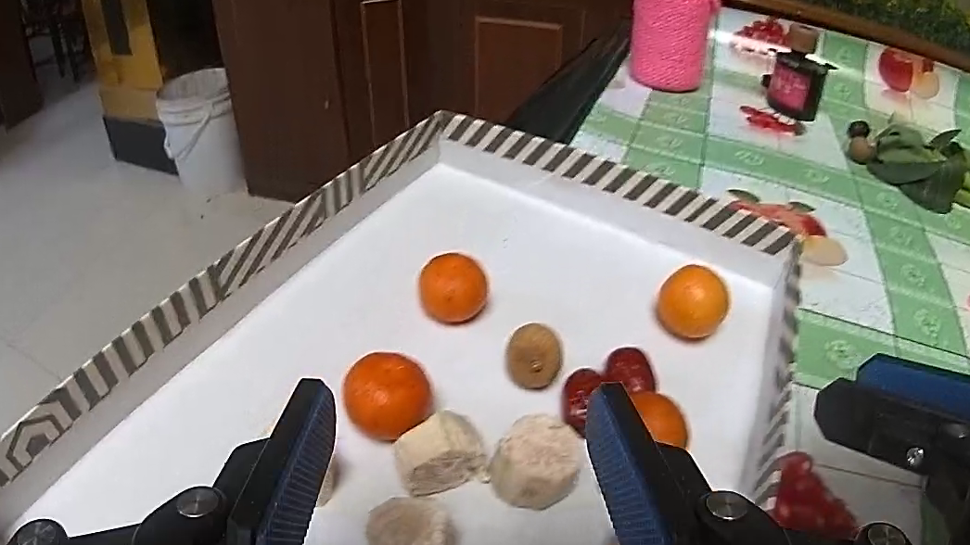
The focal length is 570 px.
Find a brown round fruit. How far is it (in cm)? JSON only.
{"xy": [533, 359], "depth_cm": 21.7}
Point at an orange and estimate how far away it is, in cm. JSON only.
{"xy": [388, 396], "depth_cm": 19.1}
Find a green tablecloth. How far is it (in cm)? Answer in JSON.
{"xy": [930, 247], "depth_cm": 31.8}
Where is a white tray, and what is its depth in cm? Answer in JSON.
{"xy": [207, 294], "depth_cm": 22.0}
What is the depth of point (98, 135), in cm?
231.8
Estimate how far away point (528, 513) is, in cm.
18.1
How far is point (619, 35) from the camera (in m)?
0.643
